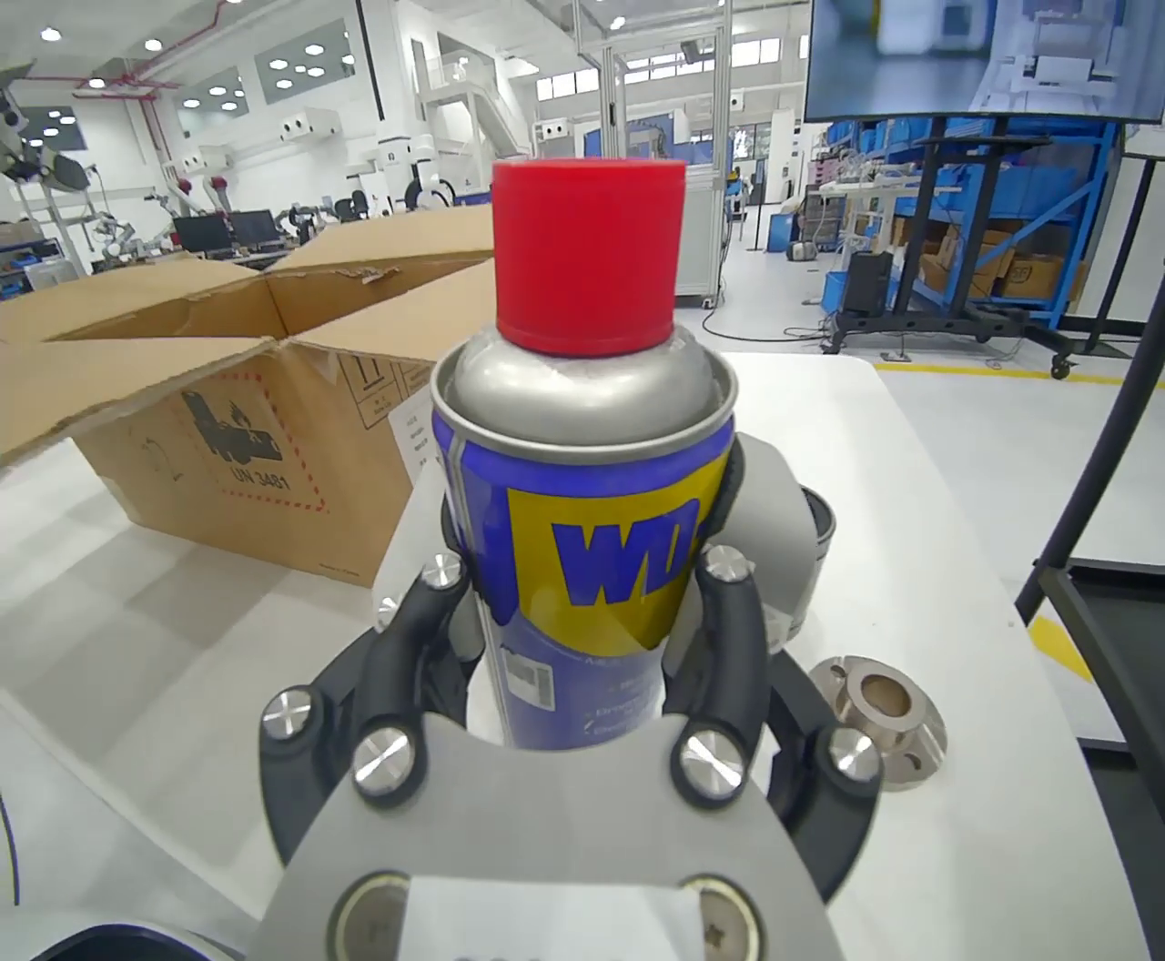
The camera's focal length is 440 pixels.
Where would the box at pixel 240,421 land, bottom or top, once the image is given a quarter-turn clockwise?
top
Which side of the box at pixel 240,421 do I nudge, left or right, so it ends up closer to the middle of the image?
left
